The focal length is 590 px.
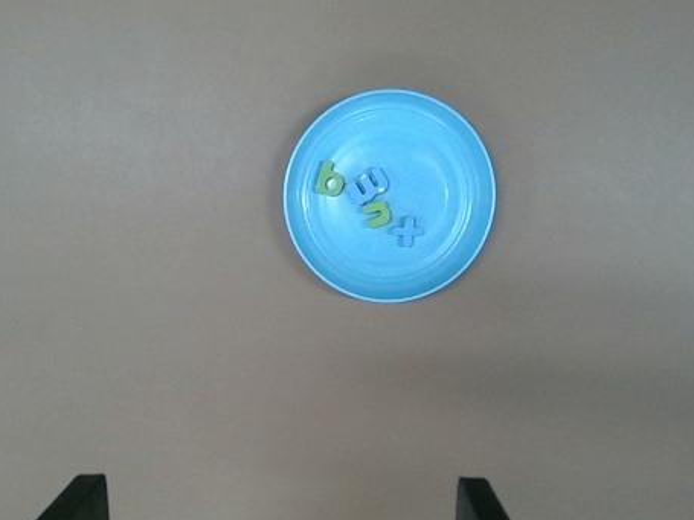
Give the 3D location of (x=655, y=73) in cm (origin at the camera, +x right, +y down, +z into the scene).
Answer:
(29.3, -17.7, 58.3)

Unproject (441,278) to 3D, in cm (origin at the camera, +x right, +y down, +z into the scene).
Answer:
(9.0, 1.8, 57.5)

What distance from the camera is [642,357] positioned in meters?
0.610

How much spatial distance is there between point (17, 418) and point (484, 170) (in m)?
0.541

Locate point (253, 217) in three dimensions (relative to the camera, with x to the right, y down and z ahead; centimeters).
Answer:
(-9.3, -4.2, 58.7)

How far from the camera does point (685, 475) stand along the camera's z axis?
62.3cm

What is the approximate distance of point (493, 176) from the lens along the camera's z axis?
0.560 metres

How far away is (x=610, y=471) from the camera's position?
621 mm

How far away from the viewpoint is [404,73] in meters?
0.577

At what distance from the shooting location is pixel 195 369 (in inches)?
23.64

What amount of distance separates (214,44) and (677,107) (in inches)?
17.69

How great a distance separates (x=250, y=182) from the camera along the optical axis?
583 millimetres

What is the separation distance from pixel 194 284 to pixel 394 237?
206mm

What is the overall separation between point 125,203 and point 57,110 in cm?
11.1

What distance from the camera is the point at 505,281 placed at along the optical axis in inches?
23.57

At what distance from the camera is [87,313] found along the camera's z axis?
592 millimetres

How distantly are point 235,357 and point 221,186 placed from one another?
174mm

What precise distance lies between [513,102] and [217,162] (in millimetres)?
292
